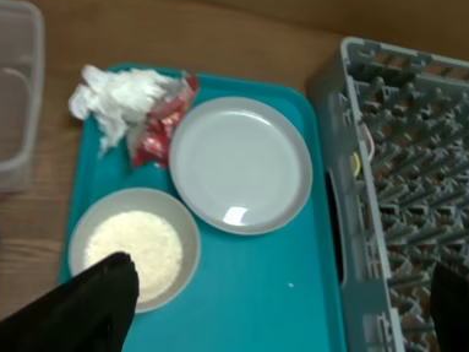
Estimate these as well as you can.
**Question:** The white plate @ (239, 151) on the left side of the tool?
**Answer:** Yes

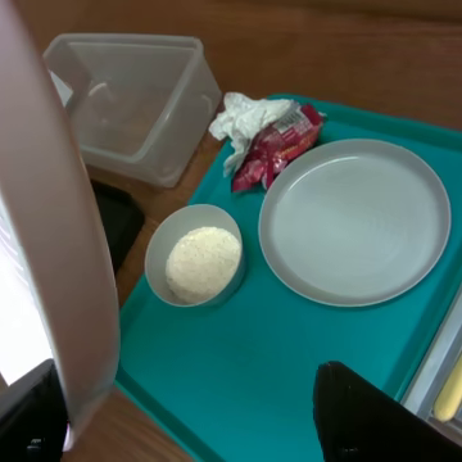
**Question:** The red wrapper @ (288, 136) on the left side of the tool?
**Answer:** No

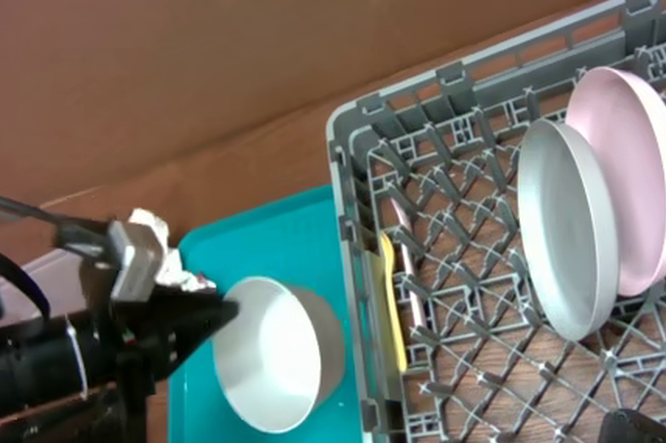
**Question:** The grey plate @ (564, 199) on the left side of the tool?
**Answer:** No

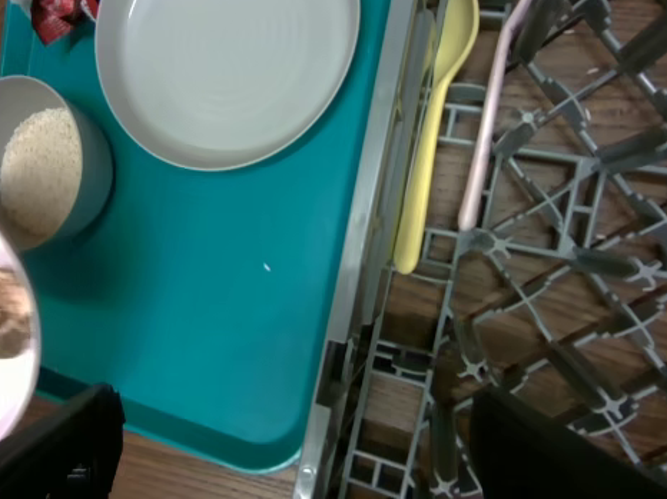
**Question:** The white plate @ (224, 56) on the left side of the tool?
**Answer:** Yes

